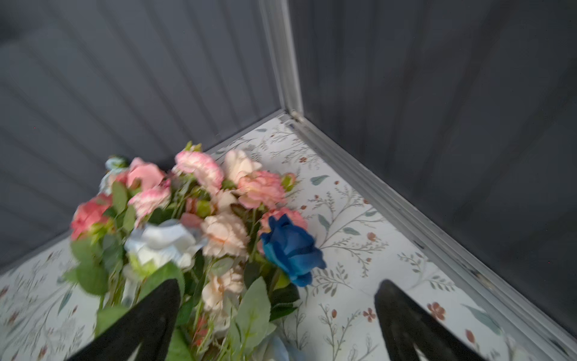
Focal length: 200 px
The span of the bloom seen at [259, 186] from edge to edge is 1.7 inches.
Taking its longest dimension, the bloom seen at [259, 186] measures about 2.6 inches.
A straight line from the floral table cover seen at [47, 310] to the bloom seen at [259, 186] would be 15.4 inches long.
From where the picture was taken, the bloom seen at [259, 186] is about 10.8 inches away.
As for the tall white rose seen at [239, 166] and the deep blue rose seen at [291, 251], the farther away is the tall white rose.
